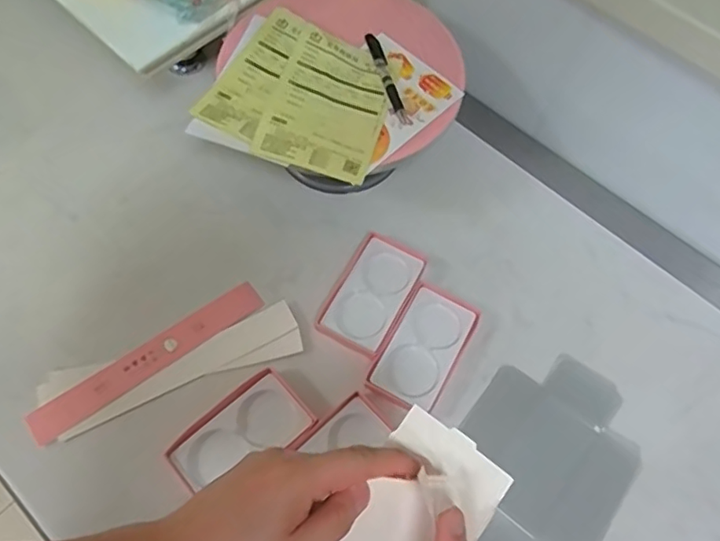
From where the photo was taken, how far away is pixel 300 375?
674mm

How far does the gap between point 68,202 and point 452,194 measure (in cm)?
49.8

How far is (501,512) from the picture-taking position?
61.4 centimetres

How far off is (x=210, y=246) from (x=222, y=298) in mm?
78

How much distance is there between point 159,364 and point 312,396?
0.180 metres

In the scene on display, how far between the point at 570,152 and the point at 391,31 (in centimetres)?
29.3

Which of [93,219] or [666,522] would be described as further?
[93,219]

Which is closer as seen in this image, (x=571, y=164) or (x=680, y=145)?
(x=680, y=145)

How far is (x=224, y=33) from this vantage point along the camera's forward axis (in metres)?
0.733

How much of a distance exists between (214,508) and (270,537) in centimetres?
3.5

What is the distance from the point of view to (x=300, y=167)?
2.051 ft

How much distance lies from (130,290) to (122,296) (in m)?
0.012

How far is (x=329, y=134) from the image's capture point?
0.637m

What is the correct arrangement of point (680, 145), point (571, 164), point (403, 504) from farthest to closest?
point (571, 164)
point (680, 145)
point (403, 504)

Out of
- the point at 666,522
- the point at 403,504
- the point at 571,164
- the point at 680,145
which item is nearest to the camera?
the point at 403,504

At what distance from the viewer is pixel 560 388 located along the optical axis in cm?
67.5

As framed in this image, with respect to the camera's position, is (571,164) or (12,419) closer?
(12,419)

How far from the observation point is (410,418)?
0.379 m

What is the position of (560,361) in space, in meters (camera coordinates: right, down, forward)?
(0.237, 0.107, 0.687)

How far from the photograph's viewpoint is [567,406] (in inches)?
26.24

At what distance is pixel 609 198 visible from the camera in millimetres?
813

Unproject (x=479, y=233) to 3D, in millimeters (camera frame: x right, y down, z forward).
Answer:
(157, -49, 764)

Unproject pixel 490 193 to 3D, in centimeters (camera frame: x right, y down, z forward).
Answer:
(17.7, -10.4, 78.6)
